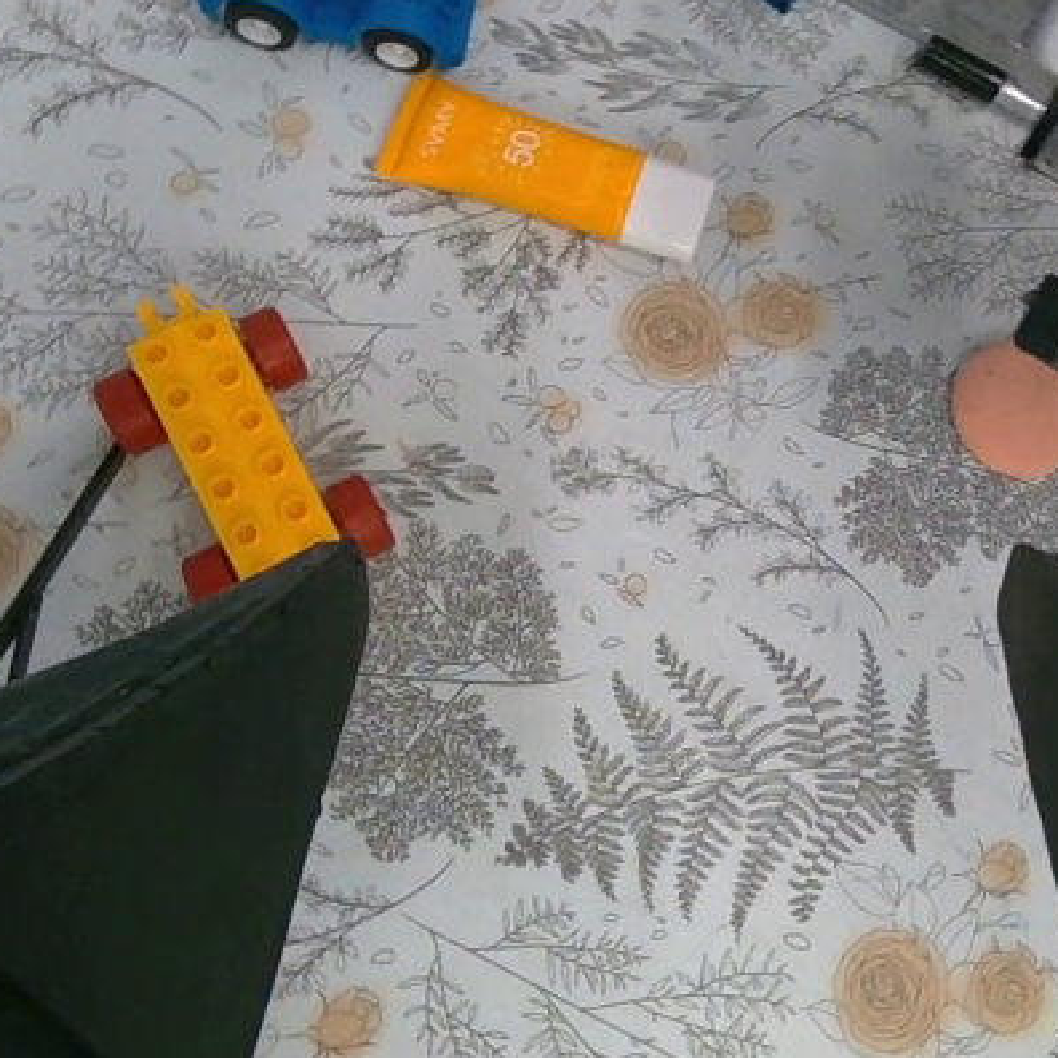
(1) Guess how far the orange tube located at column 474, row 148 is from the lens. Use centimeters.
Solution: 40.5
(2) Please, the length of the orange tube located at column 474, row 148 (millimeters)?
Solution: 116
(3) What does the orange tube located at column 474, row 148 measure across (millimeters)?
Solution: 33
